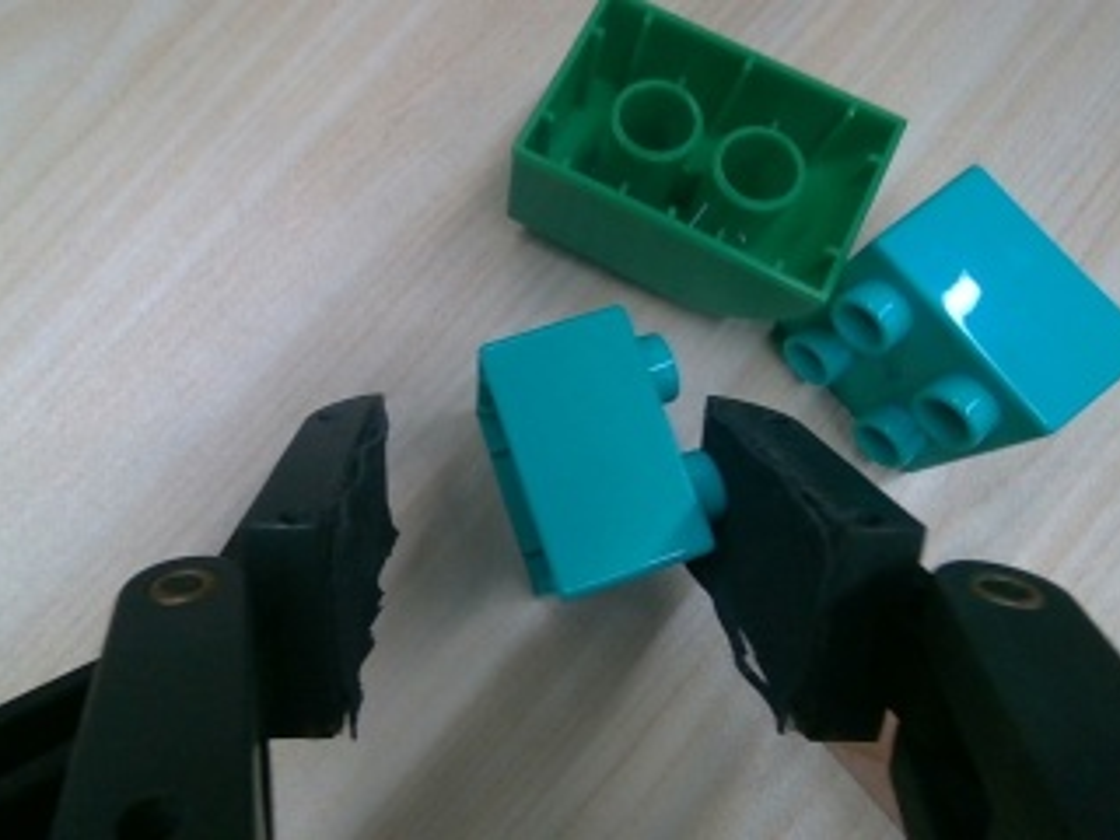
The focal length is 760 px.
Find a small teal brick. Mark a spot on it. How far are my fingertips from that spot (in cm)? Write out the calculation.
Where the fingertips would meet: at (544, 471), depth ≈ 11.4 cm
Small teal brick: at (967, 344), depth ≈ 9.3 cm
Forward = object depth - fingertip depth = 9.3 - 11.4 = -2.1 cm
Right of the fingertips ≈ 5.1 cm
Down from the fingertips ≈ -1.7 cm
Distance = √(forward² + right² + down²) = √((-2.1)² + 5.1² + (-1.7)²) = 5.8 cm
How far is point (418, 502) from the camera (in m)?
0.120
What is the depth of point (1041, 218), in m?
0.132
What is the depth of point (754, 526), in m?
0.080
